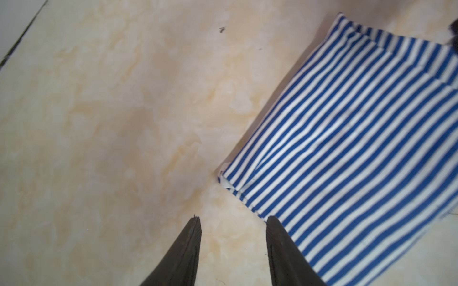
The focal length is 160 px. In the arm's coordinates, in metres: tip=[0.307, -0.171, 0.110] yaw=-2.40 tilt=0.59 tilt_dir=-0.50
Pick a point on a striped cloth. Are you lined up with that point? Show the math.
Striped cloth: at (346, 164)
Where the gripper would land: (246, 191)
Offset right in the image ≈ 0.110 m
Offset up in the image ≈ 0.032 m
Image right, in the arm's axes = (cos(yaw), sin(yaw)) = (cos(-2.40), sin(-2.40)) = (-0.737, -0.675)
Image up, in the arm's axes = (-sin(yaw), cos(yaw)) = (0.675, -0.737)
Move = offset right × image right + offset up × image up = 0.110 × (-0.737, -0.675) + 0.032 × (0.675, -0.737) = (-0.059, -0.098) m
Target = tip + move = (0.307, -0.171) + (-0.059, -0.098) = (0.248, -0.269) m
Length of the move = √((-0.059)² + (-0.098)²) = 0.114 m
Lined up (within 0.02 m)? 0.114 ≥ 0.02, so no
